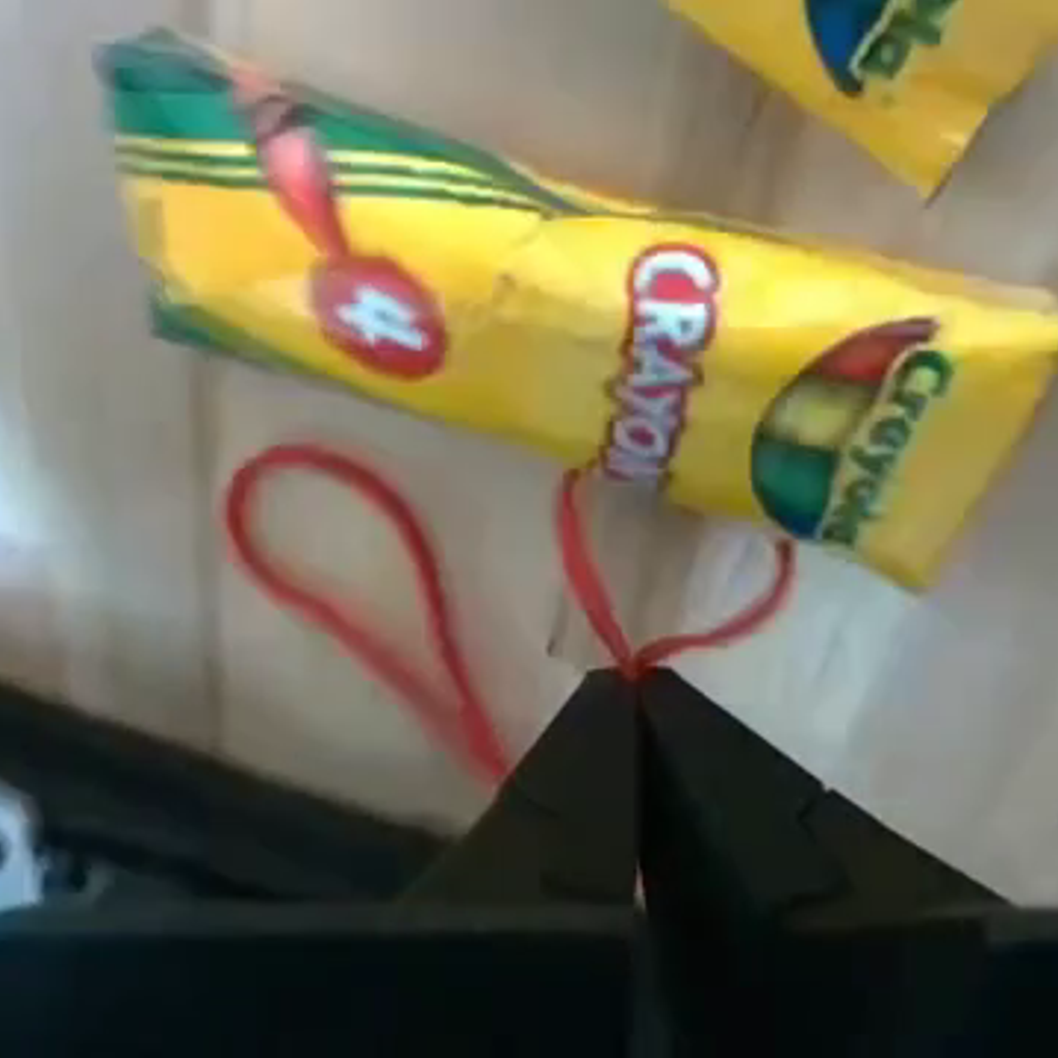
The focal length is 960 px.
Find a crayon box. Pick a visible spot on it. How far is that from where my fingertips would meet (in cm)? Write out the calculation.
Where the fingertips would meet: at (636, 703), depth ≈ 11.0 cm
Crayon box: at (584, 334), depth ≈ 8.7 cm
Forward = object depth − fingertip depth = 8.7 − 11.0 = -2.3 cm
Right of the fingertips ≈ -0.7 cm
Down from the fingertips ≈ -3.8 cm
Distance = √(forward² + right² + down²) = √((-2.3)² + (-0.7)² + (-3.8)²) = 4.5 cm
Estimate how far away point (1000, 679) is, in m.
0.119
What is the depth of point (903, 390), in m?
0.084
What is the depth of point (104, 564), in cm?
15.3
